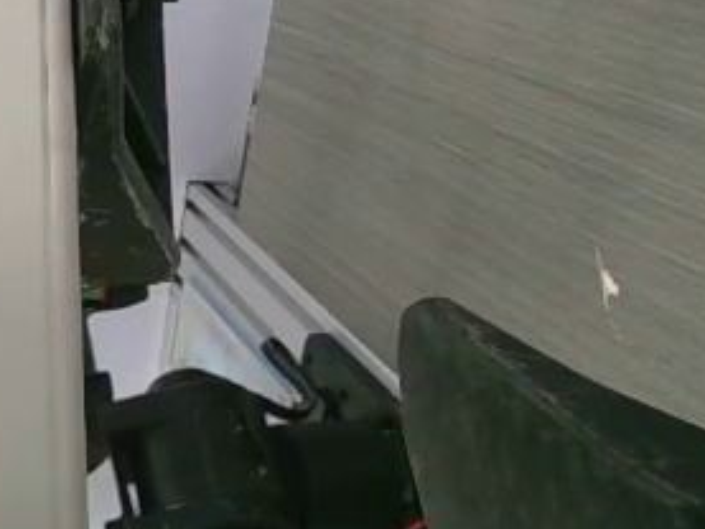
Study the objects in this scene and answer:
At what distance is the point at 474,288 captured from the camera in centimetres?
51.3

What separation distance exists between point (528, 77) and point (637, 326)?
4.53 inches

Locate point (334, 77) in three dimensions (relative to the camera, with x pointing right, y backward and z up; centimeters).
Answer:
(-1.1, -61.4, 10.3)

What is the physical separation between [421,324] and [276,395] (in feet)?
1.726

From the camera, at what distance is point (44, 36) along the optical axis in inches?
5.36

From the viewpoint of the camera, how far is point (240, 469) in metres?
0.476

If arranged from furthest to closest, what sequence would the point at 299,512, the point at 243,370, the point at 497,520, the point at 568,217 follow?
the point at 243,370
the point at 299,512
the point at 568,217
the point at 497,520

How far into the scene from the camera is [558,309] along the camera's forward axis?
1.538ft

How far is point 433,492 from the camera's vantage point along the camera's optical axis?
14.1 centimetres

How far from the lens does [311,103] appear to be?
0.638 metres

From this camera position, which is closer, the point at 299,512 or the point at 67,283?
the point at 67,283

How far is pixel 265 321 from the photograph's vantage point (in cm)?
68.4

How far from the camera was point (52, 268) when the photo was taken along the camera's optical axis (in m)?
0.128

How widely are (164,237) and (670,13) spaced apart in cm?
27.6

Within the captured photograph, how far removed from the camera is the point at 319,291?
0.633 m

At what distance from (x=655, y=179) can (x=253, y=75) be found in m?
0.400

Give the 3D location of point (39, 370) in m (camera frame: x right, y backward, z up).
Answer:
(-0.036, -0.125, -0.012)

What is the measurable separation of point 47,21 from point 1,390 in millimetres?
48

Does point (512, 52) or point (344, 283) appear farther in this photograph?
point (344, 283)

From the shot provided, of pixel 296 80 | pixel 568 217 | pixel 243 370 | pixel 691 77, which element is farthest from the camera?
pixel 243 370

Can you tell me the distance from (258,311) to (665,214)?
12.77 inches

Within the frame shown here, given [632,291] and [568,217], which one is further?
[568,217]

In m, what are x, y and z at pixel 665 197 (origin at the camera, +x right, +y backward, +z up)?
(0.107, -0.419, 0.025)
